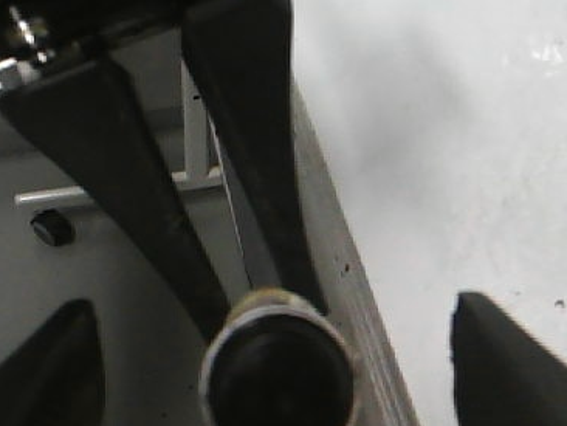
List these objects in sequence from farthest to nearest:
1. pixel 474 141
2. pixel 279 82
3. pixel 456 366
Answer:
pixel 474 141 > pixel 279 82 > pixel 456 366

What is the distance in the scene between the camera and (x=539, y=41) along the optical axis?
0.237 m

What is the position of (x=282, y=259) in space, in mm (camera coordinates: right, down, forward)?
(0, 9, 151)

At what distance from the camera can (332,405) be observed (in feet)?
0.277

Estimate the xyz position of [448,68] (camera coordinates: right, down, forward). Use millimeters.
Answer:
(57, -50, 259)

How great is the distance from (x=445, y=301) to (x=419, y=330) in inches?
0.50

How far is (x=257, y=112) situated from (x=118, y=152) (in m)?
0.027

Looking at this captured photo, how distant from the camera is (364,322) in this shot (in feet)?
0.834

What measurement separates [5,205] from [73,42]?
4.061ft

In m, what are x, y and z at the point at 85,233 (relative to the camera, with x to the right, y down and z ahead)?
(-0.328, 0.033, 1.267)

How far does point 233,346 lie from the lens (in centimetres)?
8.4

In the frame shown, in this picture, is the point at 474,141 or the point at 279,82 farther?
the point at 474,141

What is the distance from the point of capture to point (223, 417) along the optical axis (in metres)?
0.084

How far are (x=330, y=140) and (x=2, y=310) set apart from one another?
40.23 inches

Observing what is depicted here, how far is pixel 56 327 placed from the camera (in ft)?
0.326

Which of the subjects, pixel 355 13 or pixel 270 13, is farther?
pixel 355 13

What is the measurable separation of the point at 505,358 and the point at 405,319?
0.148 m

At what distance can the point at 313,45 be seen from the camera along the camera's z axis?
31.2 centimetres

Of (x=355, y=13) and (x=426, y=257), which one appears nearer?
(x=426, y=257)

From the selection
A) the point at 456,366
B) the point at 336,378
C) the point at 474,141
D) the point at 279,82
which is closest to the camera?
the point at 336,378

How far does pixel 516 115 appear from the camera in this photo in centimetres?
23.6

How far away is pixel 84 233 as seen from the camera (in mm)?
1267

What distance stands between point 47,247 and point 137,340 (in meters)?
0.231
